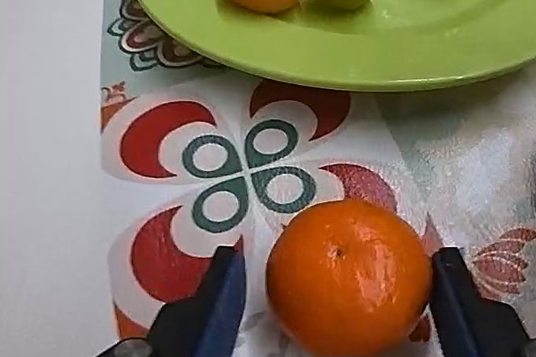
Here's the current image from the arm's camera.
How far does the large orange at (348, 270) lie from the point of view of this shot? [centimeters] 10.4
Planning a pinch grasp: is the large orange at (348, 270) narrower than the 2 cm finger gap? Answer yes or no. No
